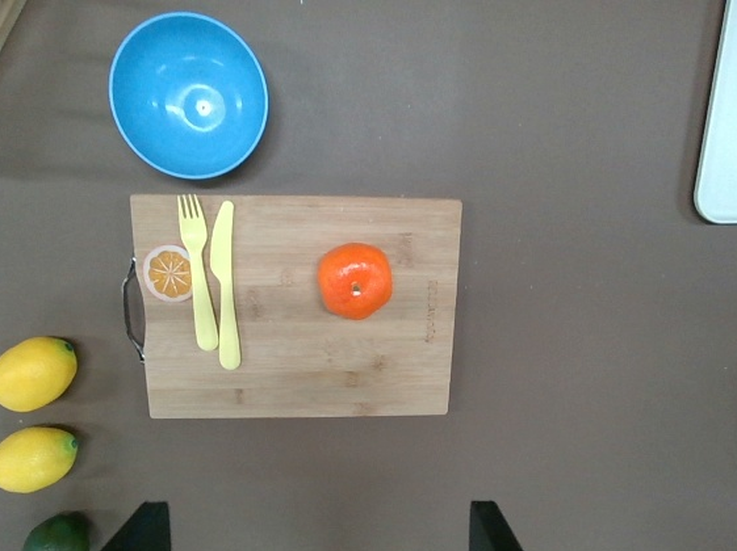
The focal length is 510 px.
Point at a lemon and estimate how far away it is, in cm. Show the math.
Position in the image: (32, 373)
Edge pixels: (17, 346), (48, 402)
Span in pixels = sqrt((48 - 17)^2 + (402 - 346)^2) = 64 px
Actual span: about 6.2 cm
Distance from the camera = focal length * actual span / span in pixels = 510 * 6.2 / 64 = 49.4 cm
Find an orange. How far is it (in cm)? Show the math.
Position in the image: (354, 272)
Edge pixels: (355, 243), (355, 319)
Span in pixels = 319 - 243 = 76 px
Actual span: about 7.2 cm
Distance from the camera = focal length * actual span / span in pixels = 510 * 7.2 / 76 = 48.3 cm
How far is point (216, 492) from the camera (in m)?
0.593
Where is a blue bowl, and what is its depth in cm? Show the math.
Position in the image: (187, 79)
Edge pixels: (109, 95), (267, 95)
Span in pixels = 267 - 109 = 158 px
Actual span: about 13.3 cm
Distance from the camera = focal length * actual span / span in pixels = 510 * 13.3 / 158 = 42.9 cm
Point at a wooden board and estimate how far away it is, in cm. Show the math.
Position in the image: (313, 364)
Edge pixels: (145, 306), (455, 306)
Span in pixels = 455 - 145 = 310 px
Actual span: about 32.1 cm
Distance from the camera = focal length * actual span / span in pixels = 510 * 32.1 / 310 = 52.8 cm
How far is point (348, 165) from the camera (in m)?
0.513
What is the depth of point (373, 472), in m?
0.603
